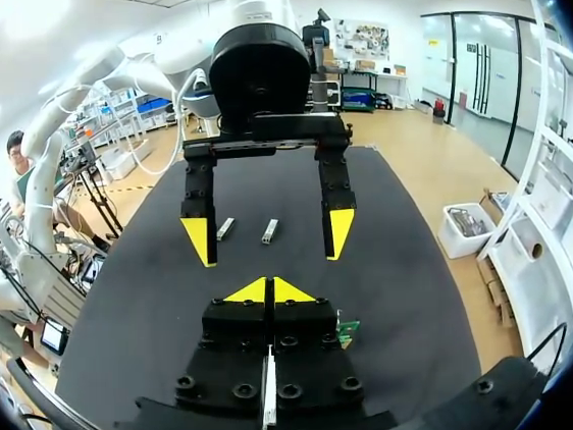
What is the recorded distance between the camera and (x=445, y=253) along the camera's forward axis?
44.50 inches

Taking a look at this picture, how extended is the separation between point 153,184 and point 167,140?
139.4 centimetres

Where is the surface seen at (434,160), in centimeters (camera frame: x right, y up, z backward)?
(164.0, 56.8, -190.2)

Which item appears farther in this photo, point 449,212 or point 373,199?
point 449,212

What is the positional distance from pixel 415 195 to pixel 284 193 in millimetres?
1510

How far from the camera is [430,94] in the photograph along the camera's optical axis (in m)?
2.997

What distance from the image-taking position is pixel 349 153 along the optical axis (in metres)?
0.588

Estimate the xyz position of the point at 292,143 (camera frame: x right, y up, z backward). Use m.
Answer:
(0.005, 0.059, -0.171)

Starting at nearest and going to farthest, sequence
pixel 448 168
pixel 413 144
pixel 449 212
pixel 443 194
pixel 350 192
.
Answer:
pixel 350 192
pixel 449 212
pixel 443 194
pixel 448 168
pixel 413 144

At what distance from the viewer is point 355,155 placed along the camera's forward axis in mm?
578

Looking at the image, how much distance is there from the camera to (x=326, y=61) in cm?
236.4

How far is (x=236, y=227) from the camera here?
407mm

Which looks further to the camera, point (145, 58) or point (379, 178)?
point (379, 178)

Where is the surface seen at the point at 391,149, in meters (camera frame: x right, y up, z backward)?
(1.174, 0.715, -2.121)

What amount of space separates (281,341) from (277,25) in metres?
0.174

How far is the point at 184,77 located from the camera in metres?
0.231

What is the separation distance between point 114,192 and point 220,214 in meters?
2.566

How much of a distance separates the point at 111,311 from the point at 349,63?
373.4 centimetres

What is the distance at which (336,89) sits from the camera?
2586 millimetres

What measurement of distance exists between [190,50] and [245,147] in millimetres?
185

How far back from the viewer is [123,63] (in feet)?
1.033

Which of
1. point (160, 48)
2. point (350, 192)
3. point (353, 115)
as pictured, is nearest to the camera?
point (350, 192)

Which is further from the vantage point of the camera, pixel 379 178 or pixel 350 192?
pixel 379 178
